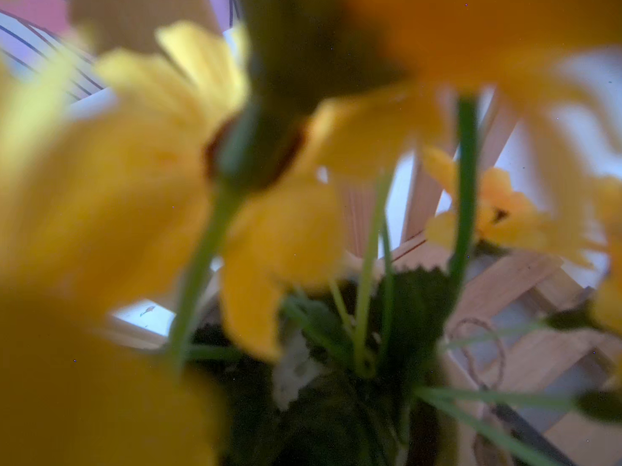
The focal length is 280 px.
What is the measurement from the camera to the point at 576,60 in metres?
0.040

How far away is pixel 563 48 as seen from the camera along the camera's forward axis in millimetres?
38

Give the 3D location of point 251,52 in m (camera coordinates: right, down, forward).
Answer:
(-0.009, -0.026, 0.045)

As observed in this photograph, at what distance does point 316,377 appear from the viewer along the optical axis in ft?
0.317

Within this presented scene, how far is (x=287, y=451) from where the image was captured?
0.077 metres

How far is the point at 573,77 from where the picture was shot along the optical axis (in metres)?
0.048

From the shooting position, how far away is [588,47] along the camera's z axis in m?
0.037

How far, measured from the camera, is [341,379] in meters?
0.104

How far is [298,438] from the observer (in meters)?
0.068

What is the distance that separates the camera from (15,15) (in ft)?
1.154
